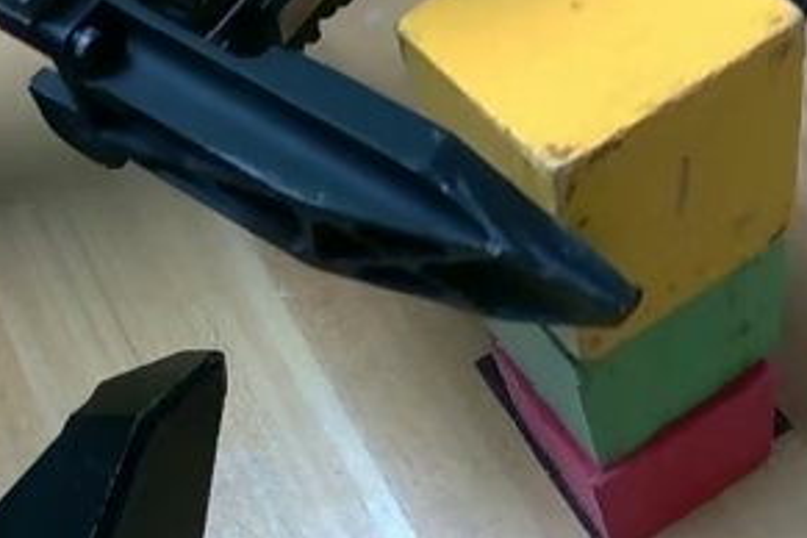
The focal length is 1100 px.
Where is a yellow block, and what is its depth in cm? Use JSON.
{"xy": [614, 62], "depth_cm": 14.2}
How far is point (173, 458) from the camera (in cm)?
10.9
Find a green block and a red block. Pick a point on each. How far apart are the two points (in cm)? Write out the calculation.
Green block: pixel (614, 397), depth ~ 17.9 cm
Red block: pixel (633, 495), depth ~ 20.8 cm
Gap across the image ~ 2.2 cm
Depth gap = 20.8 - 17.9 = 2.9 cm
Total distance = sqrt(gap across the image**2 + depth gap**2) = sqrt(2.2**2 + 2.9**2) = 3.6 cm
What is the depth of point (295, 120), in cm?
14.1
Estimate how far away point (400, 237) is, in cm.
13.7
